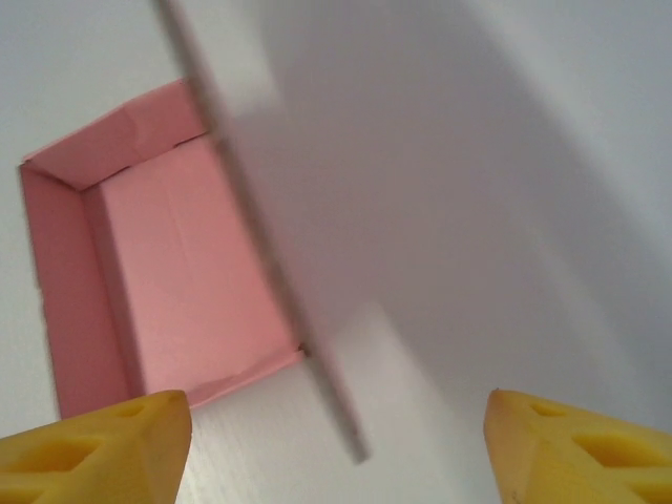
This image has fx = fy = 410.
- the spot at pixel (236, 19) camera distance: 27 cm
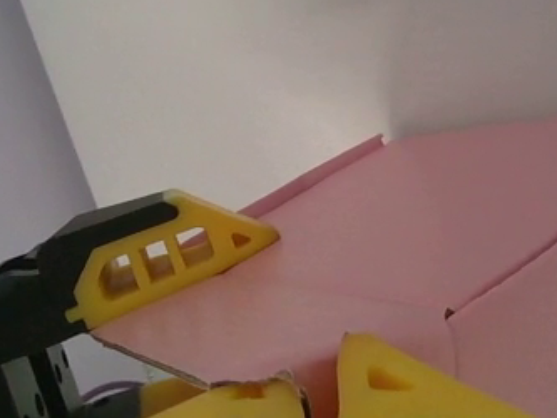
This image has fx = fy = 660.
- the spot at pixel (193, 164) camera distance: 46 cm
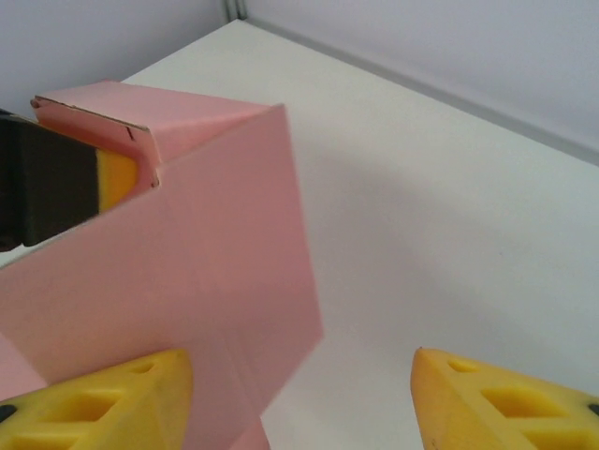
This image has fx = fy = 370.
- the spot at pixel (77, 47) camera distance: 54 cm
